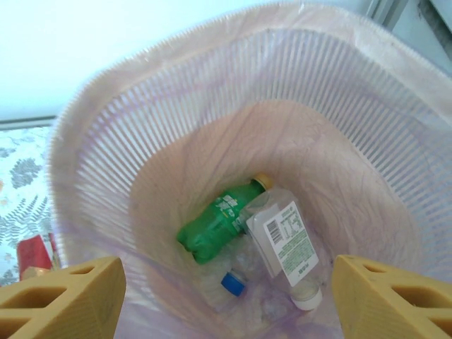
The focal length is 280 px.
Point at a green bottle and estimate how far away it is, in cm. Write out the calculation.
Position in the image: (203, 236)
Edges: (188, 250), (271, 178)
Apparent size = √((271 - 188)² + (250 - 178)²) = 110 px
True size ≈ 16.1 cm
Distance from the camera = focal length · true size / apparent size = 280 · 16.1 / 110 = 41.0 cm
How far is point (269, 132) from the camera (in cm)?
34.3
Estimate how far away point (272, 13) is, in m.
0.215
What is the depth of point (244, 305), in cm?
38.5
